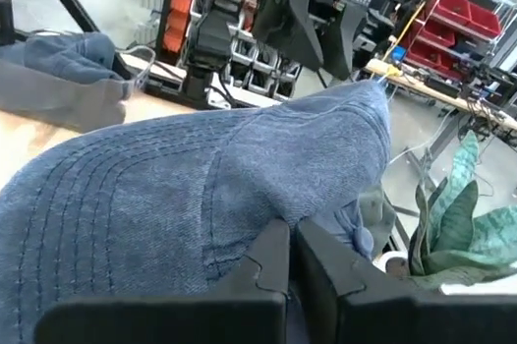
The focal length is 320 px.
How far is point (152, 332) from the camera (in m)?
0.034
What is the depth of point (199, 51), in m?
0.590
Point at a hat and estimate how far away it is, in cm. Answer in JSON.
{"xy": [97, 235], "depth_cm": 12.1}
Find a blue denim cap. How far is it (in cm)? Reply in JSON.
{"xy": [41, 74], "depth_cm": 42.3}
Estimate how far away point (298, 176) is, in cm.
11.8
